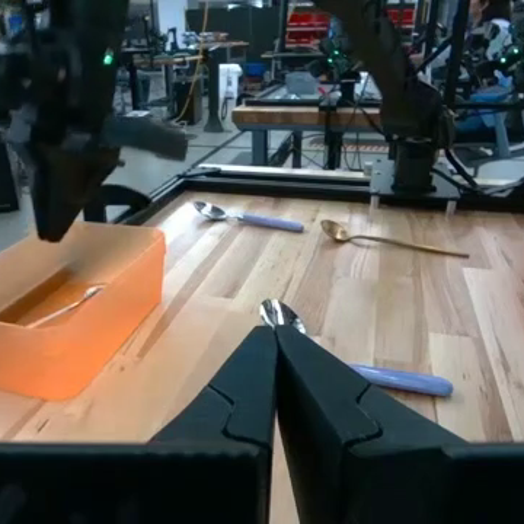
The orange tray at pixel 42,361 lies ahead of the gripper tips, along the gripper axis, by 178 millimetres.
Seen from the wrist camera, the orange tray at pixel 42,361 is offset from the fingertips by 140 millimetres left.
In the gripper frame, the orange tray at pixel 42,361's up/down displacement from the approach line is 113 millimetres down.
